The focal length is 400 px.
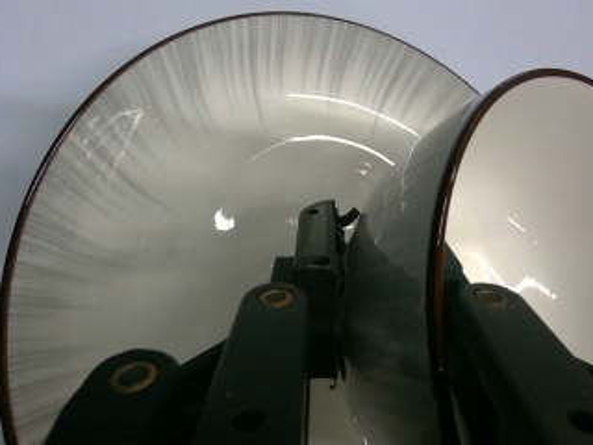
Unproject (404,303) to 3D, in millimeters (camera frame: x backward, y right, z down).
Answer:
(-76, 21, 15)

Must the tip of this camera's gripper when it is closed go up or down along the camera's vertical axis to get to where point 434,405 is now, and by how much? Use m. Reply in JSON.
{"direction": "down", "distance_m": 0.023}

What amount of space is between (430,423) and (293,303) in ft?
0.102

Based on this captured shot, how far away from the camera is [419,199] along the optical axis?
0.272 ft

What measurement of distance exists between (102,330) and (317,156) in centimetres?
8.9

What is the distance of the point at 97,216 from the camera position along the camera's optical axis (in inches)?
4.15

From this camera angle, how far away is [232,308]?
0.406 feet

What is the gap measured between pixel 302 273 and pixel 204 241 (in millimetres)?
51

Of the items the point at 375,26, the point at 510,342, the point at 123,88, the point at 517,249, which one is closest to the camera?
the point at 510,342

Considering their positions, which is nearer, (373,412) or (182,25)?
(373,412)

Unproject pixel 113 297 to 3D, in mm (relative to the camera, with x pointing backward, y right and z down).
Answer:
(-109, -48, 20)

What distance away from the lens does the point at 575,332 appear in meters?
0.159

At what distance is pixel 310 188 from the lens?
0.145 metres

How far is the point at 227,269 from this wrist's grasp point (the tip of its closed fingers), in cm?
4.1

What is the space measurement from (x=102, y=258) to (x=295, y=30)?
9.1 cm

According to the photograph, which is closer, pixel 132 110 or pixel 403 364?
pixel 403 364

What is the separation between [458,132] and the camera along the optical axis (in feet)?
0.290

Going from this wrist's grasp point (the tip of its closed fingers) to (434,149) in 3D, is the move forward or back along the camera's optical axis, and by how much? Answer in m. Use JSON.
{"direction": "back", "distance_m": 0.022}

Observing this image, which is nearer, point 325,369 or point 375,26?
point 325,369

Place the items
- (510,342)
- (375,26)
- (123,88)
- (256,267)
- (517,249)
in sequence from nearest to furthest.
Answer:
(510,342) → (123,88) → (256,267) → (517,249) → (375,26)

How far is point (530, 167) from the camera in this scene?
0.486 feet

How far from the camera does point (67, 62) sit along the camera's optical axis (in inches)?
5.09

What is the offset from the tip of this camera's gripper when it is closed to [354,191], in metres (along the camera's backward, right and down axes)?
(-0.038, 0.005, -0.019)

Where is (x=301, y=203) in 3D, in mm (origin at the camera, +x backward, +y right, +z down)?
(-143, 2, -7)

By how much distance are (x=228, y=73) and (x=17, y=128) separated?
0.061m

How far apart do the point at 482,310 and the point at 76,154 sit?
95mm

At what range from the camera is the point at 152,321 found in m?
0.113
